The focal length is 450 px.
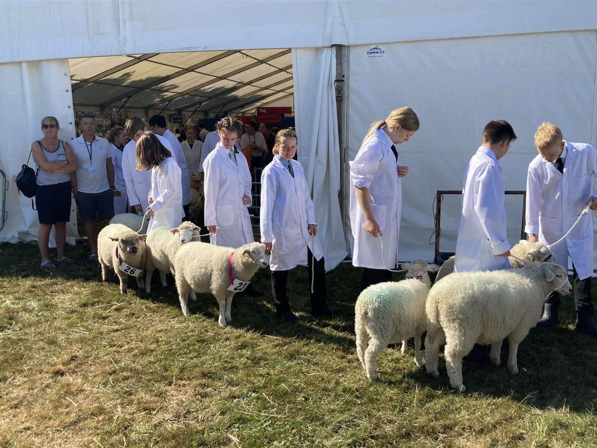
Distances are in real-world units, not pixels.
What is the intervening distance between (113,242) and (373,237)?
3.29 m

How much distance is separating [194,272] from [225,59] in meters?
7.35

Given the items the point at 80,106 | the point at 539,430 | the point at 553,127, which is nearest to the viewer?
the point at 539,430

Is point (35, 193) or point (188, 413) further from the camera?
point (35, 193)

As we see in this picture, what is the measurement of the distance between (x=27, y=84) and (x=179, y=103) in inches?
344

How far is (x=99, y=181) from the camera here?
6626 millimetres

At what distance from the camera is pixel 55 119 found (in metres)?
6.34

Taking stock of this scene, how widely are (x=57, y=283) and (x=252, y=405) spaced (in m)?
3.83

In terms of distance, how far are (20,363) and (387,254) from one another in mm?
3237

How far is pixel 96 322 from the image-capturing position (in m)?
4.68

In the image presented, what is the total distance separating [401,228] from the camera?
6186 millimetres

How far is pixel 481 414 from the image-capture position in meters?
2.94

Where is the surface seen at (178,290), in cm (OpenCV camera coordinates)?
(-128, 71, 481)

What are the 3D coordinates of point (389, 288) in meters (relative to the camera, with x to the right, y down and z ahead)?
(0.67, 0.48, 3.34)

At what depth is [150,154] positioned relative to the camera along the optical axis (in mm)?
4874

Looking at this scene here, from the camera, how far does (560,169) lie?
391 cm

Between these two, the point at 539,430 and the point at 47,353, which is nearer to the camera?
the point at 539,430

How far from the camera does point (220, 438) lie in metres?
2.82

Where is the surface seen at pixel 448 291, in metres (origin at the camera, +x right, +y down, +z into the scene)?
(1.03, 0.47, 3.13)

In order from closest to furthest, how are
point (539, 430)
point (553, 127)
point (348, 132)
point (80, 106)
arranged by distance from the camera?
point (539, 430)
point (553, 127)
point (348, 132)
point (80, 106)

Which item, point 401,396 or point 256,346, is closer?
point 401,396

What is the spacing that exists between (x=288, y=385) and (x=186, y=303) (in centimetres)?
182

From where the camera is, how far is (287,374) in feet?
11.7
